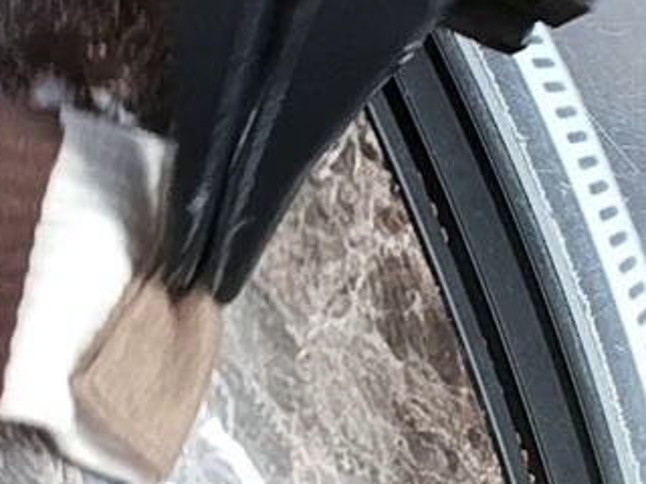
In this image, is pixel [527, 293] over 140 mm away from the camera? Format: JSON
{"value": true}
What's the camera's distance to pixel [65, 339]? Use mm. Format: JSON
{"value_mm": 120}
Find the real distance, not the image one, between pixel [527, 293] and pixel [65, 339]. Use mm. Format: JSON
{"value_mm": 154}
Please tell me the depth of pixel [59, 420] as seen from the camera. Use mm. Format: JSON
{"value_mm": 115}
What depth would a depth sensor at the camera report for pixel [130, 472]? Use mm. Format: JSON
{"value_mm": 129}
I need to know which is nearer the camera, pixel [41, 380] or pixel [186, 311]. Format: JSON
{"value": "pixel [41, 380]"}
